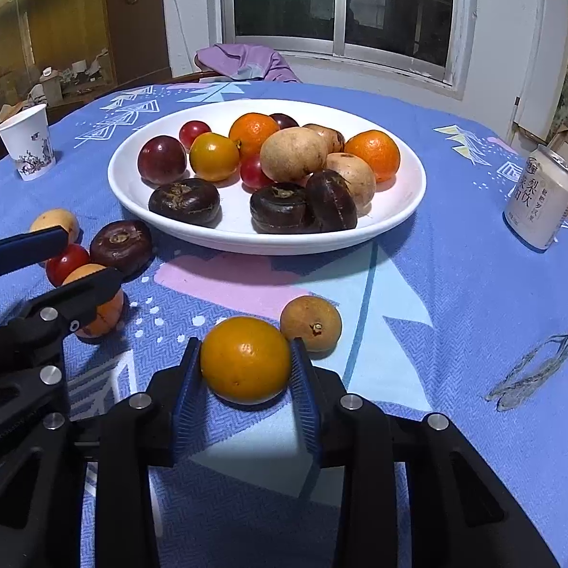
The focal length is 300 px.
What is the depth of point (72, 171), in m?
0.284
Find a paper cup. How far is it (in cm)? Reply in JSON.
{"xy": [25, 135], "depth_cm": 24.4}
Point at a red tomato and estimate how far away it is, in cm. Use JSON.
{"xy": [73, 257], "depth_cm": 16.0}
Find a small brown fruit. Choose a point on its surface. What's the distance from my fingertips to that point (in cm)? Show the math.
Where the fingertips would meet: at (249, 353), depth ≈ 12.9 cm
Small brown fruit: at (310, 320), depth ≈ 12.3 cm
Forward = object depth − fingertip depth = 12.3 − 12.9 = -0.6 cm
Right of the fingertips ≈ 2.6 cm
Down from the fingertips ≈ -1.6 cm
Straight-line distance = √(forward² + right² + down²) = √((-0.6)² + 2.6² + (-1.6)²) = 3.1 cm
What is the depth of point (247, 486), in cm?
9.6
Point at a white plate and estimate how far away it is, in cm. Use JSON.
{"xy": [233, 222], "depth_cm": 19.2}
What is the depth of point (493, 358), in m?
0.122
